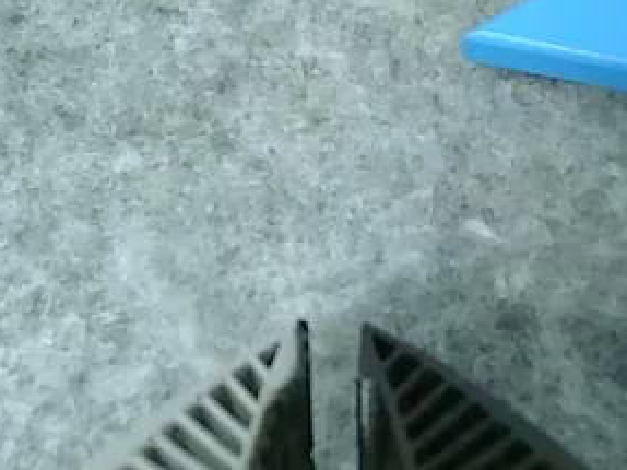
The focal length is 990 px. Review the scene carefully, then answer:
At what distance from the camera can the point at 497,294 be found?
6.37 inches

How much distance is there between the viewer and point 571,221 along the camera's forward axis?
0.16 meters

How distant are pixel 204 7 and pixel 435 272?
0.06 m

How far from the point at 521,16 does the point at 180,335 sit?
3.01 inches

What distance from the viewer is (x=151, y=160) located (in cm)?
17.0

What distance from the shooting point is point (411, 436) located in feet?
0.37

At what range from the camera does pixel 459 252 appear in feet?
0.54

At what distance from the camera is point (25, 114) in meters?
0.17

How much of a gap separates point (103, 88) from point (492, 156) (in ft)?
0.22

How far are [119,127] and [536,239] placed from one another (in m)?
0.07

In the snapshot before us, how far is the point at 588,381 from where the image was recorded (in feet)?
0.52

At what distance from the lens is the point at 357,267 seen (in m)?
0.16

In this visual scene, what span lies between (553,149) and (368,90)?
33 millimetres

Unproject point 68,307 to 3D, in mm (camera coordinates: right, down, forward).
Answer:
(-40, 12, 167)

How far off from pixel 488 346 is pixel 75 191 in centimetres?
7.3

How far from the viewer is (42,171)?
171mm

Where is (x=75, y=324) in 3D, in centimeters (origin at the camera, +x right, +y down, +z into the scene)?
(-3.9, 1.4, 16.7)

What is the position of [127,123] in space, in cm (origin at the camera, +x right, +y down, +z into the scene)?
(-3.1, -1.9, 17.1)
